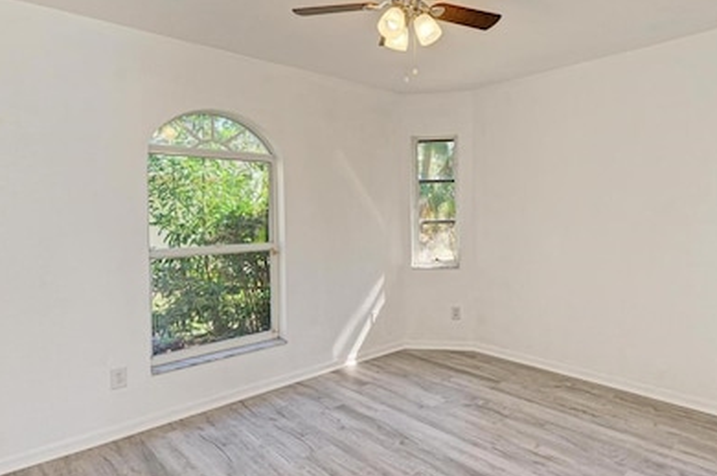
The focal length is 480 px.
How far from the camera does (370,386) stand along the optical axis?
382 centimetres

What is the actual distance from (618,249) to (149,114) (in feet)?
11.2

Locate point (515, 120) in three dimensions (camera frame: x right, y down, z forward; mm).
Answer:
(1410, -1050, 4101)

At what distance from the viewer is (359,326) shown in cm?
446

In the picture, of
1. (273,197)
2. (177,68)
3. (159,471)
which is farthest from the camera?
(273,197)

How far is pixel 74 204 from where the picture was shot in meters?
3.04

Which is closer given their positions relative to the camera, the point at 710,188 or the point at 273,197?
the point at 710,188

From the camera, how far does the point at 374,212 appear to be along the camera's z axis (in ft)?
14.9

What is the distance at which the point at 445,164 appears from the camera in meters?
4.73

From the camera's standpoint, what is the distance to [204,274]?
3.68 meters

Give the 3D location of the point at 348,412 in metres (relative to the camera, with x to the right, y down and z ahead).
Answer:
(-0.04, 1.16, 3.38)

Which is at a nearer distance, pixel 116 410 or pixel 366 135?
pixel 116 410

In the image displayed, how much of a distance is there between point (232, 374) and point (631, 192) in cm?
320

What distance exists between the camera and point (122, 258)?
3211 millimetres

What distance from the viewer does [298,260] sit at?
158 inches

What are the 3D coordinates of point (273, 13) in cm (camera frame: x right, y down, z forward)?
(-48, -130, 280)

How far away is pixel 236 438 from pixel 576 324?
2618 mm

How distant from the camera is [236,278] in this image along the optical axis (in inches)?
151

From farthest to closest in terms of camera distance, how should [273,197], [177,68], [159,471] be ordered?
[273,197]
[177,68]
[159,471]

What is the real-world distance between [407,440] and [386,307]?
1.81m

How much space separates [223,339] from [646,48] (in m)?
3.73

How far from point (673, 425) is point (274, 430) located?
2474mm

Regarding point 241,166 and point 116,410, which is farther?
point 241,166
